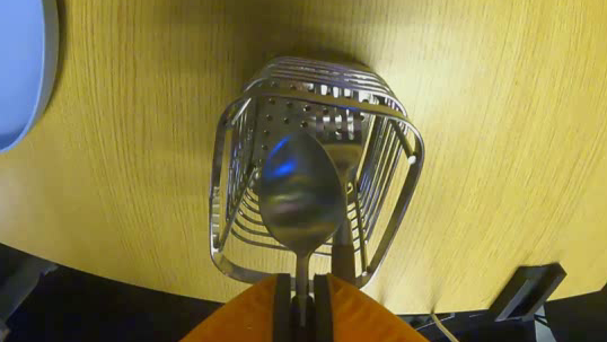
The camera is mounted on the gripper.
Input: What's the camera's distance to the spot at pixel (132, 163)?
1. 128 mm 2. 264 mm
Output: 2. 264 mm
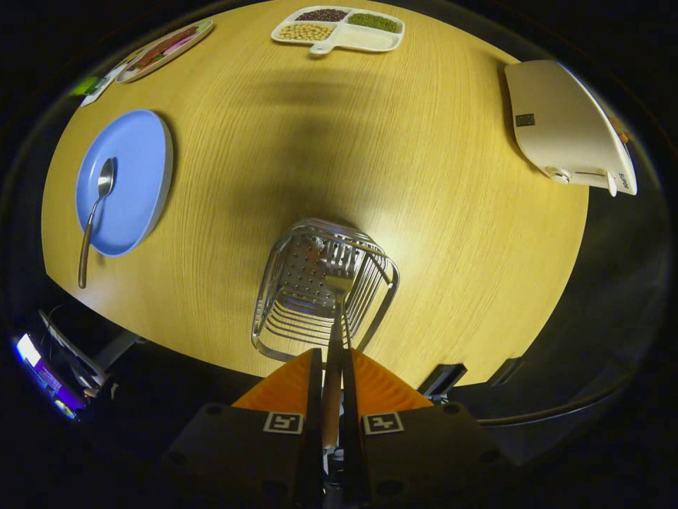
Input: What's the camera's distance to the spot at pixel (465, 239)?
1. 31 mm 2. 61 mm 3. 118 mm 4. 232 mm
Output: 4. 232 mm
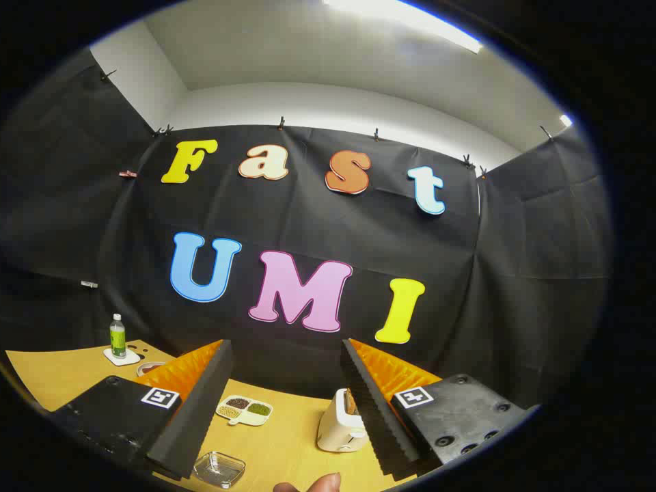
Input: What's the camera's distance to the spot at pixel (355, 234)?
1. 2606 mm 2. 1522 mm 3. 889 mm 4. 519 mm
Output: 3. 889 mm
